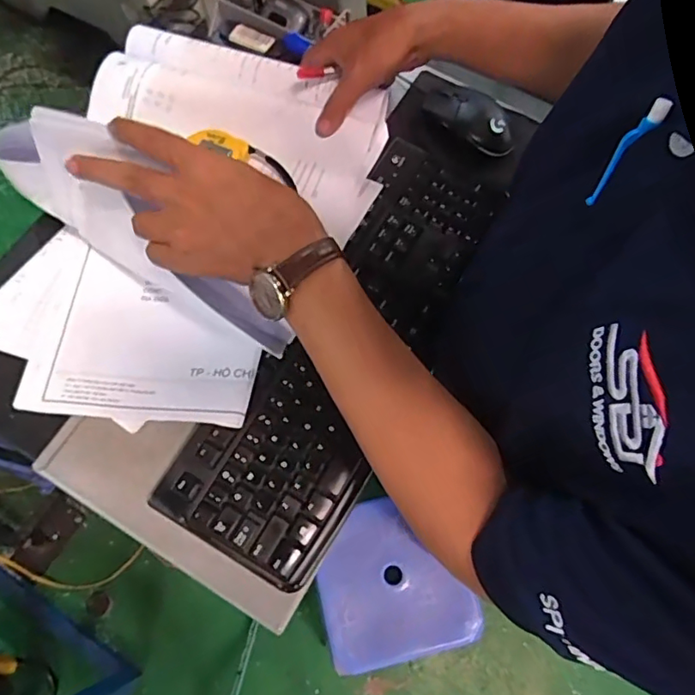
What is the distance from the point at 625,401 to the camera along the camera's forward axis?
9.04 inches

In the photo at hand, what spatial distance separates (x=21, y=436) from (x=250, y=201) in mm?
314

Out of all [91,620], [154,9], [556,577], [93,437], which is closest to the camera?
[556,577]

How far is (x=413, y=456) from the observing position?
0.355m

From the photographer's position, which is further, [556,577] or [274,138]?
[274,138]

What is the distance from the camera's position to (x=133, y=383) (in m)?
0.491

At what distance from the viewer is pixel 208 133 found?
54.4 cm

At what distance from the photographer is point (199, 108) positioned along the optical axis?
57.0 centimetres

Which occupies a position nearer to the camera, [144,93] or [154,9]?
[144,93]

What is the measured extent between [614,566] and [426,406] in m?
0.144

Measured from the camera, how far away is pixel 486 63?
499 millimetres

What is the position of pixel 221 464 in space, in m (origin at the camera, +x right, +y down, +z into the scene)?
(-0.107, 0.100, 0.466)

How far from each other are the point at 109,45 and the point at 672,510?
265.3cm

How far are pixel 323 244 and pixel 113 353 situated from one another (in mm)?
253

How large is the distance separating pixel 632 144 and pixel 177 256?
28.2cm

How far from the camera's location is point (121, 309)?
525 millimetres

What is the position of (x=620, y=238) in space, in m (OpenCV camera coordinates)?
(0.124, -0.049, 0.247)

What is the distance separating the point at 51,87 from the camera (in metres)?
2.098

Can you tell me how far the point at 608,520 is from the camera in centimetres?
24.7

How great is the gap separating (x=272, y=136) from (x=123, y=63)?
18.2 cm

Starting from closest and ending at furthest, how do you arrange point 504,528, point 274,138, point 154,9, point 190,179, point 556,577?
point 556,577
point 504,528
point 190,179
point 274,138
point 154,9

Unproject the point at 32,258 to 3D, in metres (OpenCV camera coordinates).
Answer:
(-0.318, -0.090, 0.550)

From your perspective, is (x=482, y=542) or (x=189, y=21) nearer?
(x=482, y=542)
